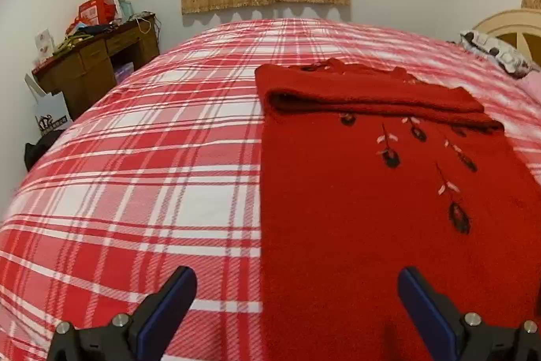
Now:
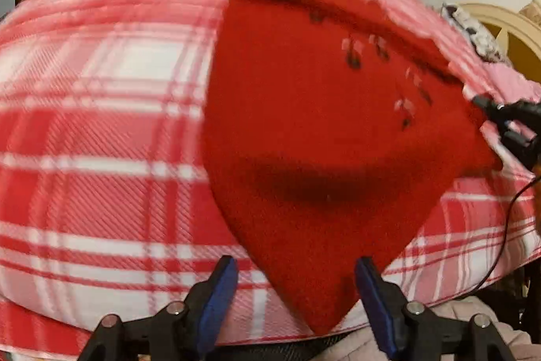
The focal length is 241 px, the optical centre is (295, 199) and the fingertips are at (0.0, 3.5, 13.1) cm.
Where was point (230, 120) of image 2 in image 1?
[286, 259]
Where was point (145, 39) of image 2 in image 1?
[199, 185]
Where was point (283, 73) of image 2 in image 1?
[326, 198]
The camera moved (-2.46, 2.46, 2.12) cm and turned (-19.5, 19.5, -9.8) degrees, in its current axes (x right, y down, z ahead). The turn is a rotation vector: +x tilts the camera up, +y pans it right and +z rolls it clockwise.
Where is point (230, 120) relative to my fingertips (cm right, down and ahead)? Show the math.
Match in image 1: (286, 259)
Lens distortion: too large to triangulate
Depth by eye ≈ 12.8 cm
Right of the camera ≈ -3.7 cm
Down from the camera ≈ -4.4 cm
From the fingertips = (right, down, depth) − fingertips = (-3.7, -4.4, 12.8) − (0.0, 3.5, 13.1) = (-3.7, -7.9, -0.3) cm
If I closed now, would that point be between the fingertips? no
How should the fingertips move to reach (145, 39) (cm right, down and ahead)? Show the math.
Match in image 1: (199, 185)
Lens distortion: too large to triangulate
Depth by eye ≈ 12.2 cm
Right of the camera ≈ -11.0 cm
Down from the camera ≈ -11.7 cm
From the fingertips = (right, down, depth) − fingertips = (-11.0, -11.7, 12.2) − (0.0, 3.5, 13.1) = (-11.0, -15.2, -0.9) cm
If I closed now, would that point be between the fingertips? no
